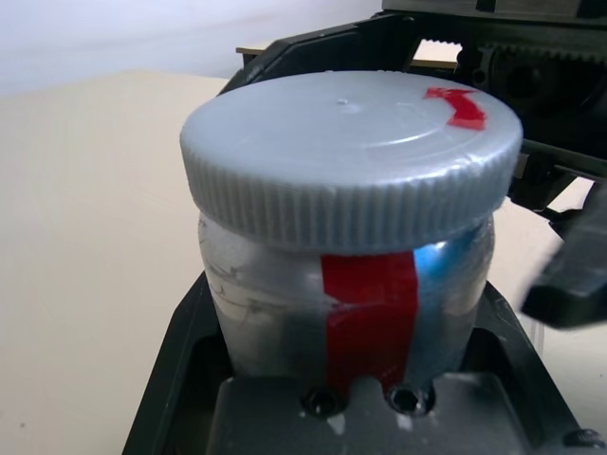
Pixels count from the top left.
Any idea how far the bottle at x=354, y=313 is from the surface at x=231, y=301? 2.3 cm
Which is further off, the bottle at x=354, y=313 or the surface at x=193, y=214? the surface at x=193, y=214
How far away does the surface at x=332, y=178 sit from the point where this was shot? 5.0 cm
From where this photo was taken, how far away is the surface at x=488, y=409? 5.7 cm
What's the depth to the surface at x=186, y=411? 6.9 cm
